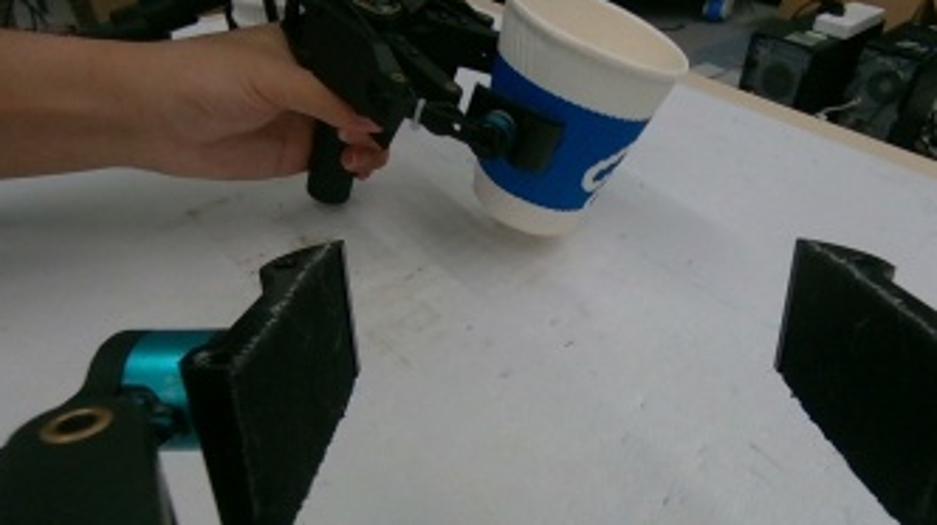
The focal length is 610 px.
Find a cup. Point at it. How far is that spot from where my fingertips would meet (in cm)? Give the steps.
Where the fingertips would meet: pixel (567, 359), depth ≈ 11.2 cm
Cup: pixel (588, 66), depth ≈ 23.6 cm
Ahead = object depth − fingertip depth = 23.6 − 11.2 = 12.4 cm
Right of the fingertips ≈ 1.8 cm
Down from the fingertips ≈ -10.4 cm
Straight-line distance = √(ahead² + right² + down²) = √(12.4² + 1.8² + (-10.4)²) = 16.3 cm
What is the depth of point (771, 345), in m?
0.267
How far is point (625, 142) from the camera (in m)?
0.270
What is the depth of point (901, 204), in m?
0.355
